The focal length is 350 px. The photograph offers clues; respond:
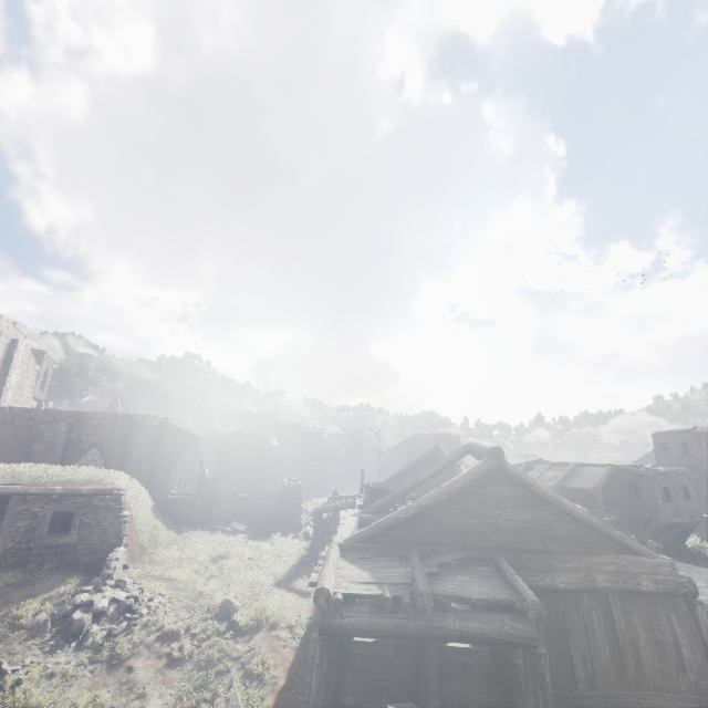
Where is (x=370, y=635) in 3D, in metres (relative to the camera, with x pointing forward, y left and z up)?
(7.45, -0.34, -5.92)

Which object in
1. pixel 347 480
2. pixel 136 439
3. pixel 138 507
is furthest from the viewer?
pixel 347 480

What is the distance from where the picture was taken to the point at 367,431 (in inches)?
2694

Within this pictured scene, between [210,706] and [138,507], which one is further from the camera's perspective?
[138,507]

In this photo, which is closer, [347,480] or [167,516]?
[167,516]

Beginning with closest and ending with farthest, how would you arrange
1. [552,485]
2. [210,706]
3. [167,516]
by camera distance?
[210,706], [167,516], [552,485]

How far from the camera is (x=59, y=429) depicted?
20.7 metres

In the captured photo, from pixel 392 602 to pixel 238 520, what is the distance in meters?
18.8

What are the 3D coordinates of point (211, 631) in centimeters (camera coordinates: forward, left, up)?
(1109, 445, -868)

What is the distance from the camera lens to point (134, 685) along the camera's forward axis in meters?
8.95

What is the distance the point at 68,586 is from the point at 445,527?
12833 mm

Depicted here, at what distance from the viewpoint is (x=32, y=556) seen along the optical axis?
13.1 meters

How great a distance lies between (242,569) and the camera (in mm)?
15742

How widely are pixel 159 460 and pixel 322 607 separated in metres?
19.1

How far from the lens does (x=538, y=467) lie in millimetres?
29375

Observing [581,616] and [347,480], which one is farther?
[347,480]

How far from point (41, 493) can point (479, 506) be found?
52.9 ft

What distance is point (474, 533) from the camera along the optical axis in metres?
9.93

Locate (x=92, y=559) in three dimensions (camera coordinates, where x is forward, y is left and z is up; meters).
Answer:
(13.69, 10.12, -7.93)

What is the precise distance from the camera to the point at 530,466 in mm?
30562

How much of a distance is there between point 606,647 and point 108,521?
17.0 m

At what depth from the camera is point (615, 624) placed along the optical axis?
888 cm

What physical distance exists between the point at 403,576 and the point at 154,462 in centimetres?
1984
